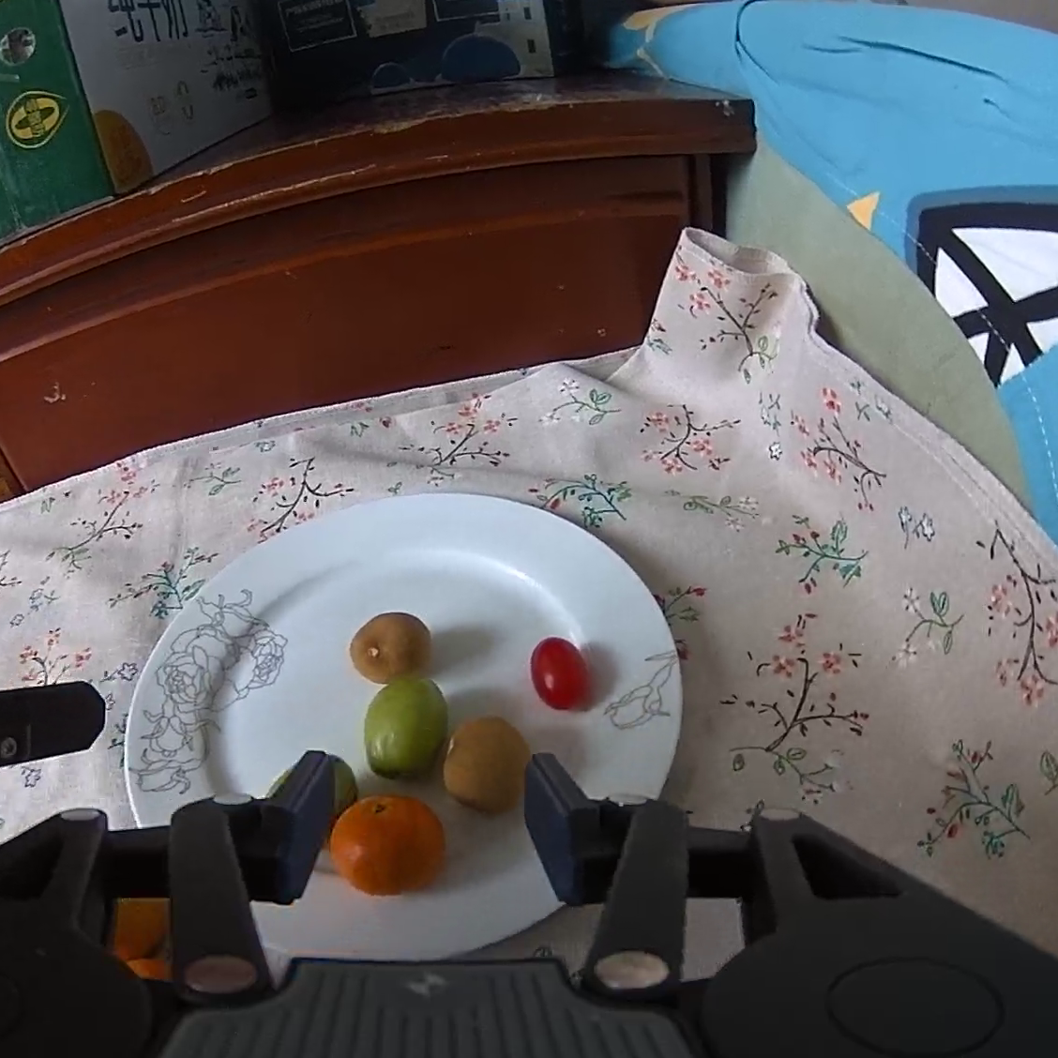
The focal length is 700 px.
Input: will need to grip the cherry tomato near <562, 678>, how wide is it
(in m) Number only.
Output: 0.020
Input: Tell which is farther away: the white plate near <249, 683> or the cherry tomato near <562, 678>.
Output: white plate
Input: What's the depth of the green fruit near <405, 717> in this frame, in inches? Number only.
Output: 8.7
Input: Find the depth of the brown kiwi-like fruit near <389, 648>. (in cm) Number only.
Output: 24.6
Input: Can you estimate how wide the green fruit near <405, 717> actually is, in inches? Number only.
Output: 1.1
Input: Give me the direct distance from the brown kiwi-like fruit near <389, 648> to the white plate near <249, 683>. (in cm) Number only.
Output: 6.6
